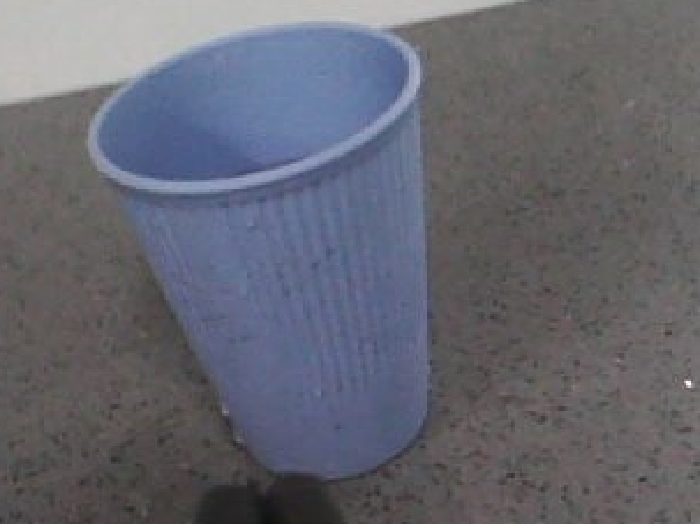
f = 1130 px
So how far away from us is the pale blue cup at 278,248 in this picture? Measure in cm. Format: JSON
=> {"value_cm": 25.1}
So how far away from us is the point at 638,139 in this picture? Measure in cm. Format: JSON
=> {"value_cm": 42.4}
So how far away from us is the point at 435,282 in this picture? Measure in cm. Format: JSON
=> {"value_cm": 37.5}
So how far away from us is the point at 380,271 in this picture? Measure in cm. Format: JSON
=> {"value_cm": 26.7}
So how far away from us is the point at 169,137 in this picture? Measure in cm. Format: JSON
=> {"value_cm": 29.9}
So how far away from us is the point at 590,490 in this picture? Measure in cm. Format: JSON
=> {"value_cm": 29.4}
